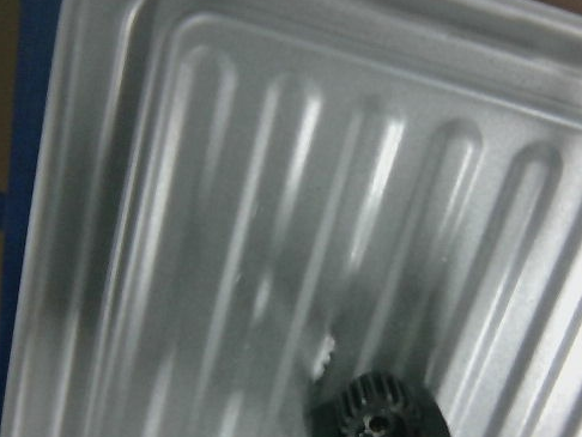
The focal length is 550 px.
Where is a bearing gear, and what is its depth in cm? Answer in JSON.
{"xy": [379, 417], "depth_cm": 14.4}
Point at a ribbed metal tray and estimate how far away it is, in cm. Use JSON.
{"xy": [408, 170], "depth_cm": 13.3}
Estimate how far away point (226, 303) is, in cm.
14.2
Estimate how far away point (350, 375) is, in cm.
14.7
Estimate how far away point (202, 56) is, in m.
0.126
